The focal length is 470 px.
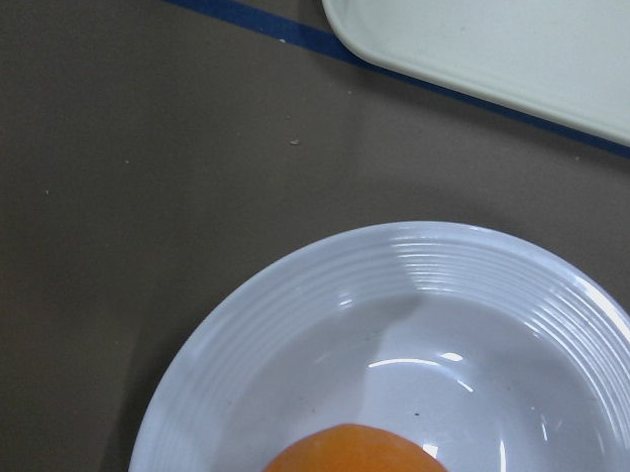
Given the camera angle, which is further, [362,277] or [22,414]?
[22,414]

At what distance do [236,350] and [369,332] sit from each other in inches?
2.15

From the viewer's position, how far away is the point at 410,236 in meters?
0.176

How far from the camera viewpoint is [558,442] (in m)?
0.201

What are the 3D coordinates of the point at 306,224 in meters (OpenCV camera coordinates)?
(-0.004, -0.005, 0.209)

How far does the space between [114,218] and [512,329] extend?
0.571ft

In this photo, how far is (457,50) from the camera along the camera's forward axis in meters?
0.211

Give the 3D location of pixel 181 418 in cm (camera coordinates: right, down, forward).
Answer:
(-4.9, 6.7, 17.3)

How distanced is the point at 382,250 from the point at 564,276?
0.073 m

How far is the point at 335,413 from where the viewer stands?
20.1cm

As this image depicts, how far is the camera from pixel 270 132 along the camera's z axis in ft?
0.685

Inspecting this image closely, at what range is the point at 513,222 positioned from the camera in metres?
0.216

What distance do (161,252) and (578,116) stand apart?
195 mm

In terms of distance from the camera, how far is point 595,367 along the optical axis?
18.7 centimetres

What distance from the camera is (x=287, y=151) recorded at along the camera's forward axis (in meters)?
0.209

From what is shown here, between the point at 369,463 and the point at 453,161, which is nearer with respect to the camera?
the point at 369,463

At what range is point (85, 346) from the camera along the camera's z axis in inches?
7.96

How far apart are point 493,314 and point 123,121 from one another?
0.176 meters

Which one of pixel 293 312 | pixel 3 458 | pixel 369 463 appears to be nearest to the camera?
pixel 369 463

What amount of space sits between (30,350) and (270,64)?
0.533 ft

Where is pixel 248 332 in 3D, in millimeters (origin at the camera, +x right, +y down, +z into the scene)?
(-25, 36, 175)

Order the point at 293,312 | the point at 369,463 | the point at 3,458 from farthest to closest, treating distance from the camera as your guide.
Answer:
1. the point at 3,458
2. the point at 293,312
3. the point at 369,463

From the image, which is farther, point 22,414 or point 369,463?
point 22,414
